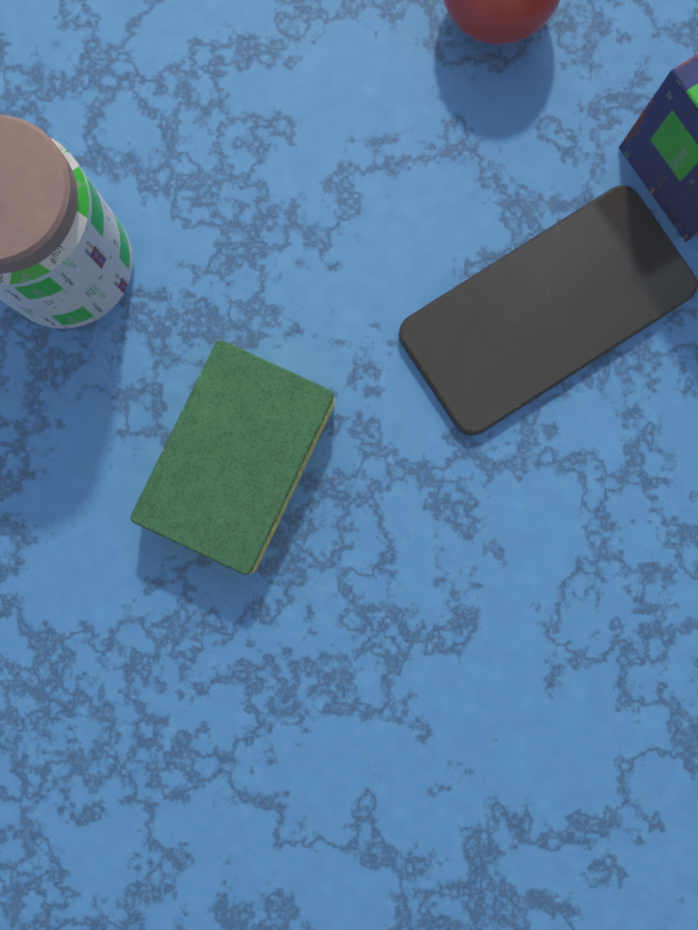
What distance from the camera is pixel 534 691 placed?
1.522ft

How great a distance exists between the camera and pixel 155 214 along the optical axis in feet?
1.603

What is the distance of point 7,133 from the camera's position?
0.382 m

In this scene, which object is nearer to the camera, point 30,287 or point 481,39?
point 30,287

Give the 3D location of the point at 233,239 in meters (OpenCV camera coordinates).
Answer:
(-0.067, -0.130, 0.487)

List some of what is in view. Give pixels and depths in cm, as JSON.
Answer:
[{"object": "sponge", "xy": [234, 458], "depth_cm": 44.8}]

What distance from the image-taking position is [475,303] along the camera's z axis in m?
0.475

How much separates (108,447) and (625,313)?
0.987ft

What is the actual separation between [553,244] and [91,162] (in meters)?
0.271

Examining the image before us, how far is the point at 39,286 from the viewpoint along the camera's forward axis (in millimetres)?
406

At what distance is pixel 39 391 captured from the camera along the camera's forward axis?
0.479m

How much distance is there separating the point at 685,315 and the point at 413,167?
178 millimetres

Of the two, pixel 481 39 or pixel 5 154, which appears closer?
pixel 5 154

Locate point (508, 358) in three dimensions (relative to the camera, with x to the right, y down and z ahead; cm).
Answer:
(8.9, -6.0, 47.3)

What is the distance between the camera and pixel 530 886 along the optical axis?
454mm

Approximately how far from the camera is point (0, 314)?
48.3cm

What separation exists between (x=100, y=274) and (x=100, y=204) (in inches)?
1.41

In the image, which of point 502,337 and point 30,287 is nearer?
point 30,287
